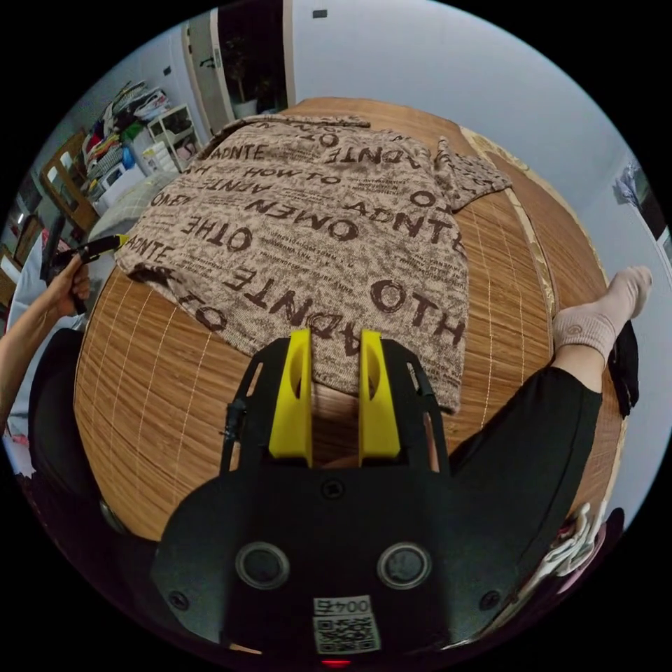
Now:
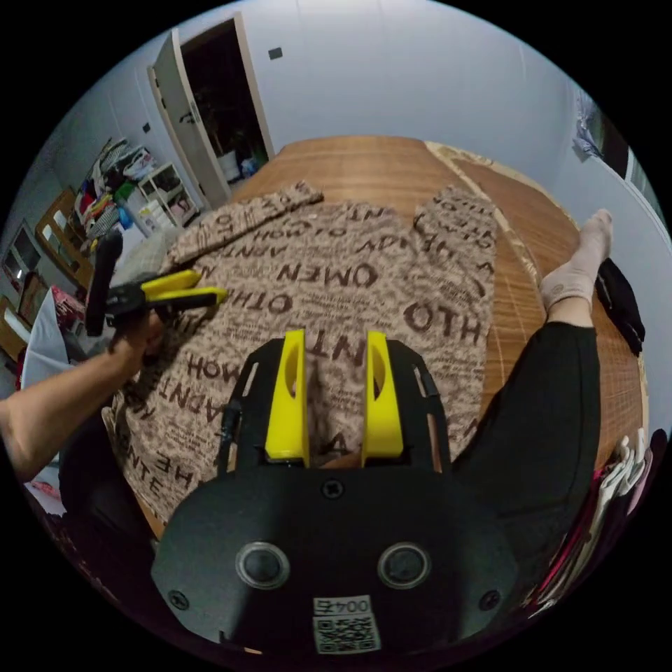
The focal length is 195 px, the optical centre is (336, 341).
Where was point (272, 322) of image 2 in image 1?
[223, 259]
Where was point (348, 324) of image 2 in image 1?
[302, 278]
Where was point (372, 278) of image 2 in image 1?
[349, 235]
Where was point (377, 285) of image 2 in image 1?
[353, 244]
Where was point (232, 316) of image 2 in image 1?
[190, 247]
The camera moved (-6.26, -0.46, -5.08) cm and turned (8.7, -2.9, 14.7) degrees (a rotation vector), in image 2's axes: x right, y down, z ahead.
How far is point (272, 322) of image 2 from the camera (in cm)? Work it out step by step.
Same point in image 1: (223, 259)
Lens distortion: too large to triangulate
Depth ≈ 30.4 cm
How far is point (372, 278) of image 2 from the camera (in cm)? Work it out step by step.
Same point in image 1: (349, 235)
Lens distortion: too large to triangulate
Depth ≈ 32.0 cm
